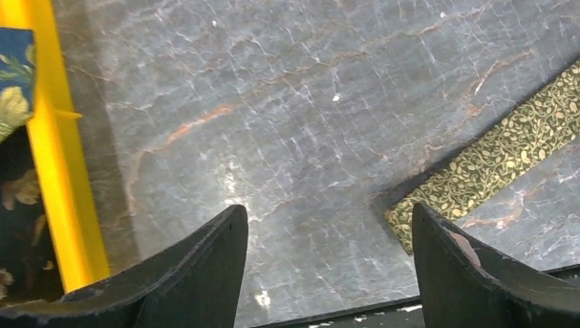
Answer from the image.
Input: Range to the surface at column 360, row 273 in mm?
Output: 312
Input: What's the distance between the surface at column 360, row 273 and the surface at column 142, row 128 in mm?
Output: 196
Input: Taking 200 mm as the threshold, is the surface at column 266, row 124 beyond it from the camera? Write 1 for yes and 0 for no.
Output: 1
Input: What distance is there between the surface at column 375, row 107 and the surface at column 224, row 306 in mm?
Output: 226
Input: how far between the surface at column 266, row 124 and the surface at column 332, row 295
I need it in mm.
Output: 139
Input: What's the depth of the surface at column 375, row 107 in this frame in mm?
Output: 311
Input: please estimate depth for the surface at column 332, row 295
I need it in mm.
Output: 313
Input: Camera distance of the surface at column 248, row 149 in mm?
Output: 315
